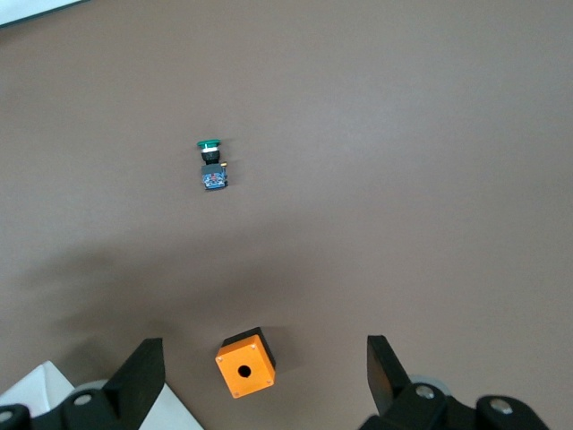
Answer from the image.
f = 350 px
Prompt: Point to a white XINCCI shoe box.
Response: I can't find the white XINCCI shoe box in this picture.

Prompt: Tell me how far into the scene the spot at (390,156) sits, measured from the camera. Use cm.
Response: Approx. 56.6 centimeters.

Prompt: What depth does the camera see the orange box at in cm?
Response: Approx. 55.8 centimeters.

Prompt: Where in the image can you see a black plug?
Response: I'd need a view that shows the black plug, and this one doesn't.

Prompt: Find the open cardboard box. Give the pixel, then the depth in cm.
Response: This photo doesn't show any open cardboard box.

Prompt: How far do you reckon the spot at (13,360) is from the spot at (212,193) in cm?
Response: Approx. 49.5 centimeters.

